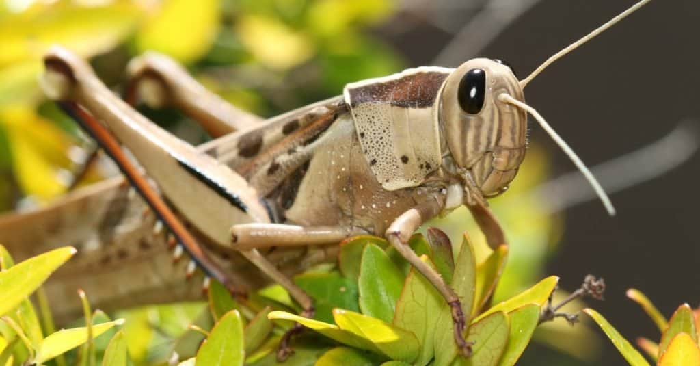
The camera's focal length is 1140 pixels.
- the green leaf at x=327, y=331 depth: 0.122 meters
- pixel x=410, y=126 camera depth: 0.149 meters
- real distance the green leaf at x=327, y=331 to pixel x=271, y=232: 0.036 meters
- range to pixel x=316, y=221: 0.161 meters
